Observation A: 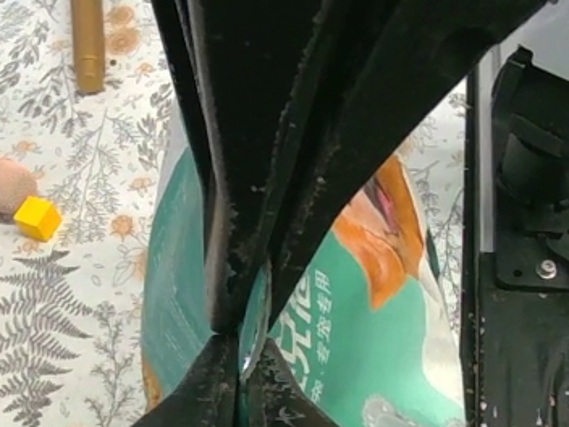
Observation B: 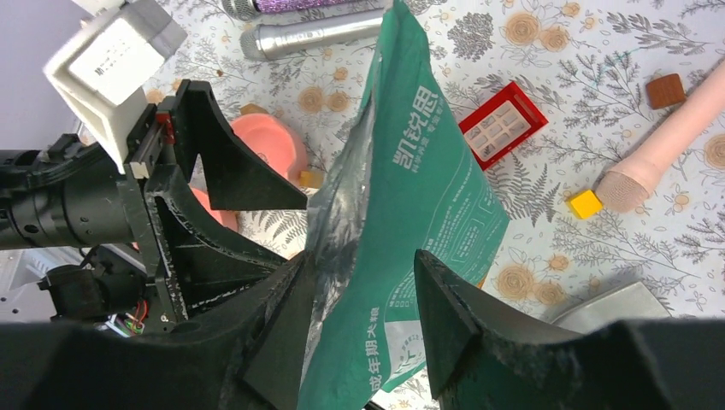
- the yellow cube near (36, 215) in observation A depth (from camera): 57.4 centimeters.
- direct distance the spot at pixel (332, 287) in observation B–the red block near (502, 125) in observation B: 38.3 centimeters.
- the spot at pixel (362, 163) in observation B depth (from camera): 14.1 centimeters.
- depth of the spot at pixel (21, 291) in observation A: 56.0 centimeters.
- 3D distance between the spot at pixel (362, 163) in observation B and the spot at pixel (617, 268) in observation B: 41.9 centimeters.
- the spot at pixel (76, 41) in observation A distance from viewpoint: 69.6 centimeters.
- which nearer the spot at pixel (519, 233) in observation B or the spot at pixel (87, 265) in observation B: The spot at pixel (519, 233) in observation B.
